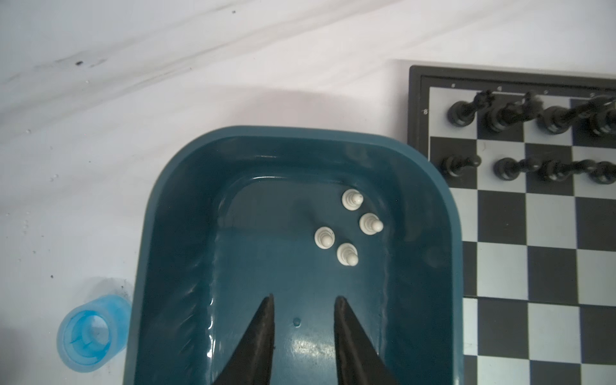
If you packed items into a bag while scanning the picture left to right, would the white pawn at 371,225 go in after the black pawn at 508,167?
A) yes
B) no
B
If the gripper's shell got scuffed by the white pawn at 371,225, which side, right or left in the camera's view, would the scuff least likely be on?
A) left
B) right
A
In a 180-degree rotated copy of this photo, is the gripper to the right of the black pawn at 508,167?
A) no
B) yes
B
